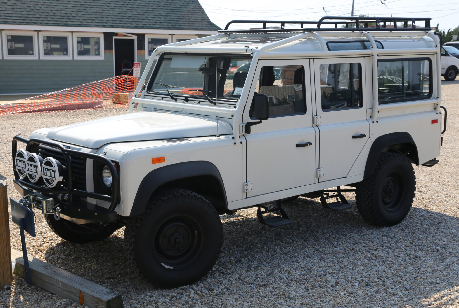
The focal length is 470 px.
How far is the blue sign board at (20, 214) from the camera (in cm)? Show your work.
Endpoints: (10, 197), (35, 236)
Physical size ≈ 36.5 cm
Size in the image = √((35 − 10)² + (236 − 197)²) = 46 px
Distance = focal length × physical size / size in the image = 470 × 36.5 / 46 = 372.9 cm
